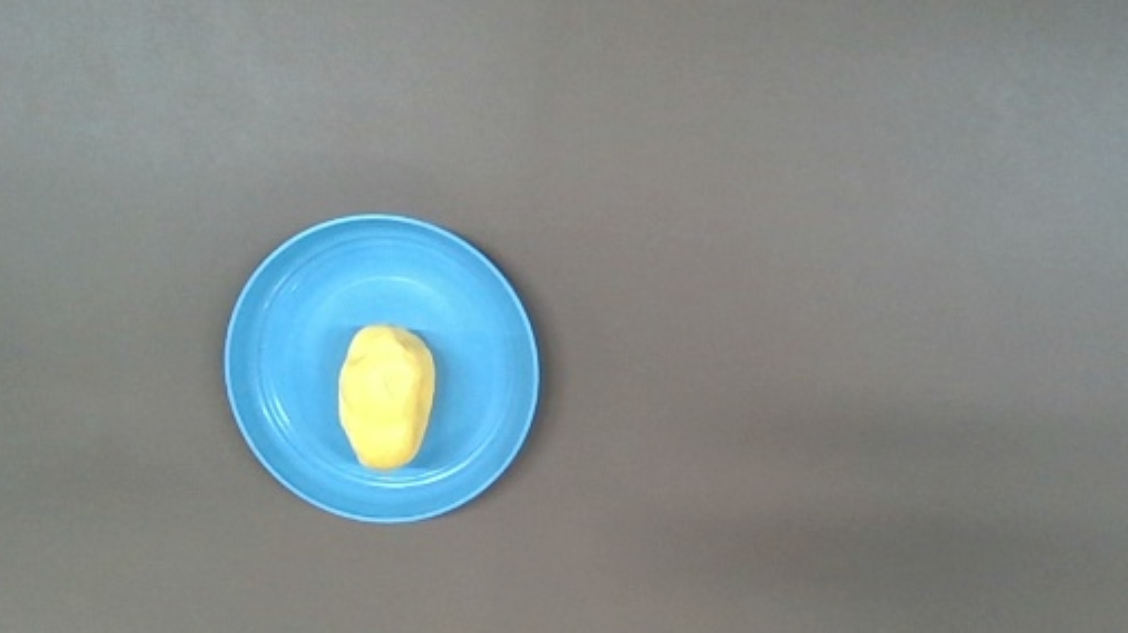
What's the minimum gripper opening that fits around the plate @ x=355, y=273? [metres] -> 0.199
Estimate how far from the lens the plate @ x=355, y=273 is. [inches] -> 21.7
